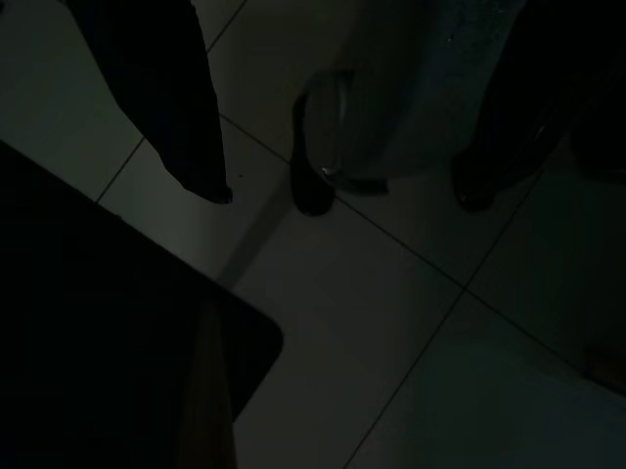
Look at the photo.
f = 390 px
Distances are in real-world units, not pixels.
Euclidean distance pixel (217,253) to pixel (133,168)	0.187m
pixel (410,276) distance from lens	0.644m
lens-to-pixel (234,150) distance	0.617m
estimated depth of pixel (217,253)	0.623m
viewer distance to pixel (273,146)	0.620m
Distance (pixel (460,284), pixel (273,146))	0.383m
